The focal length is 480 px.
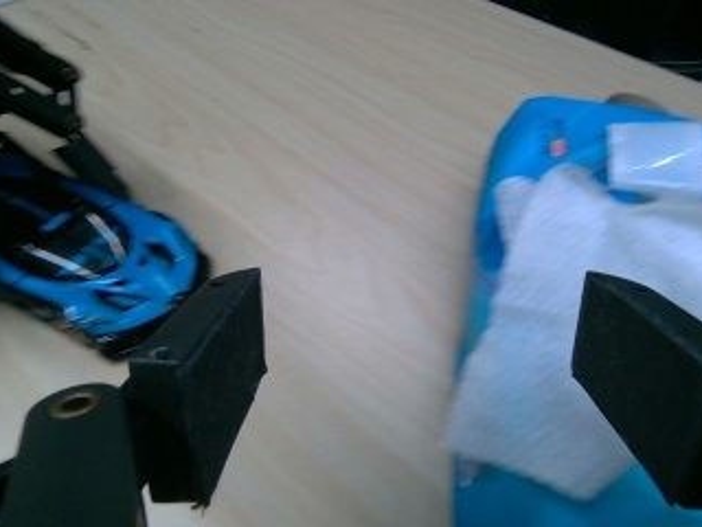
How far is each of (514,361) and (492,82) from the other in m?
0.29

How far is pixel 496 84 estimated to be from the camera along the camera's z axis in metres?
0.37

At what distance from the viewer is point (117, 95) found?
1.118 feet

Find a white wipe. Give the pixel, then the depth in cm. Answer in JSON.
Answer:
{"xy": [567, 286], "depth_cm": 15.0}

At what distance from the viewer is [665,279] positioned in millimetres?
144

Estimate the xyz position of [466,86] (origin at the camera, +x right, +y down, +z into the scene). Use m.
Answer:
(0.090, -0.137, 0.365)

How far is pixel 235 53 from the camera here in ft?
1.26

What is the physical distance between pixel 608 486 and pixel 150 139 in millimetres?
304

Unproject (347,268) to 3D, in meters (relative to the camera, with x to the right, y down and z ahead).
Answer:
(-0.001, 0.003, 0.245)

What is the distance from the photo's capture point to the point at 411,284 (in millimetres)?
240

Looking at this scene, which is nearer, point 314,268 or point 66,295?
point 66,295

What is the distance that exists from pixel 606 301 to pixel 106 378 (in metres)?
0.20

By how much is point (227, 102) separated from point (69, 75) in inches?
4.82

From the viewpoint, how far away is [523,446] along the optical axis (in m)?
0.14

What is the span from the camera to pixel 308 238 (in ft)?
0.85

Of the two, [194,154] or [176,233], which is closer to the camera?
[176,233]

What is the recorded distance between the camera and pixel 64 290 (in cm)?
20.5

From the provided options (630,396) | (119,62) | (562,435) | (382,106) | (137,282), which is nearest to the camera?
(630,396)
